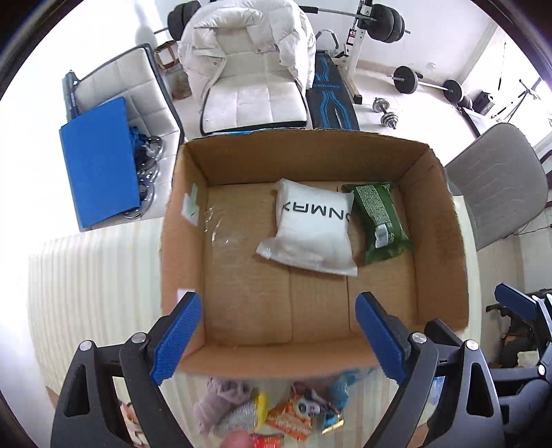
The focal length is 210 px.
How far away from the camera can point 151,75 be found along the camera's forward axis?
49.9cm

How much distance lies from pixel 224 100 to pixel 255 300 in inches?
37.27

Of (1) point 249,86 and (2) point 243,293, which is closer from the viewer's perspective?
(2) point 243,293

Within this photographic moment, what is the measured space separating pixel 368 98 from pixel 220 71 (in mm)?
1271

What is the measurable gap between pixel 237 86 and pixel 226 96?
95mm

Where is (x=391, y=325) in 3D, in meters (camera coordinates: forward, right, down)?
(0.080, 0.051, 0.042)

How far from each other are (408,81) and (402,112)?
0.347 m

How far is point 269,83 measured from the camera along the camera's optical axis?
0.878m

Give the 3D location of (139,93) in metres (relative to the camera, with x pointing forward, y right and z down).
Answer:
(0.547, -0.556, -0.552)

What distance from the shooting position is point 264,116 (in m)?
0.810

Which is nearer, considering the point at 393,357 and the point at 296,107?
the point at 393,357

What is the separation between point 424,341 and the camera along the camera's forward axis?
2.51 inches

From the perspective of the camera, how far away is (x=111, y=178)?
0.612 metres

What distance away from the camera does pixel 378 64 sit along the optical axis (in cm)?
142.3

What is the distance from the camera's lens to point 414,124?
136.0cm

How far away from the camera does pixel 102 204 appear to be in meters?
0.625

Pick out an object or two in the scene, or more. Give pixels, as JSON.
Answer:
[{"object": "cardboard box", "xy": [444, 262]}]

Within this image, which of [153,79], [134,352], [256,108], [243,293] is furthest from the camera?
[256,108]
